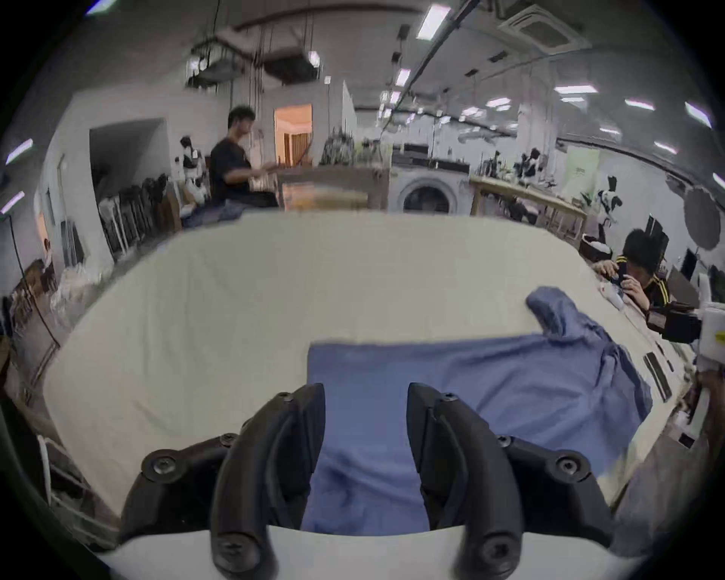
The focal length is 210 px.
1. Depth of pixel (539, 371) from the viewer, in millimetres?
263 mm
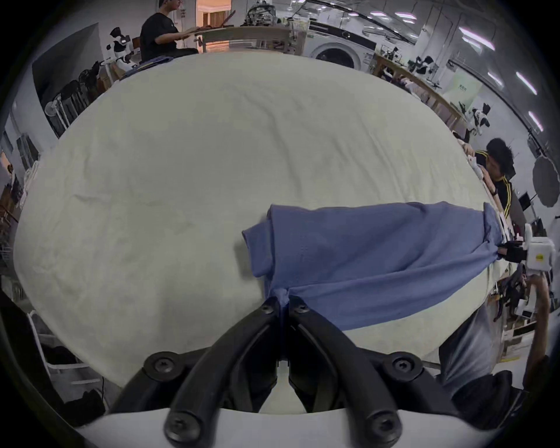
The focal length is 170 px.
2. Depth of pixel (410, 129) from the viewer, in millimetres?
305 mm
